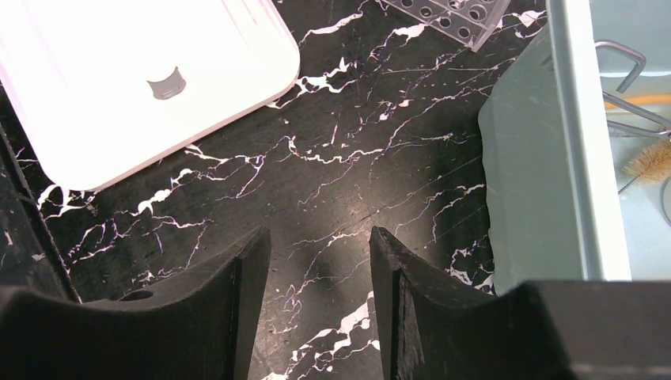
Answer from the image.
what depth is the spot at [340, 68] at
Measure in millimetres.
297 millimetres
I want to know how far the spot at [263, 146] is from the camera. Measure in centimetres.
28.5 centimetres
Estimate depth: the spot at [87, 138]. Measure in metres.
0.275 metres
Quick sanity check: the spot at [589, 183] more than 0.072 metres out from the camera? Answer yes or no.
yes
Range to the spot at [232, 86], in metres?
0.282 metres
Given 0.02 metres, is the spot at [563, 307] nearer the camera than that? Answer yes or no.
no
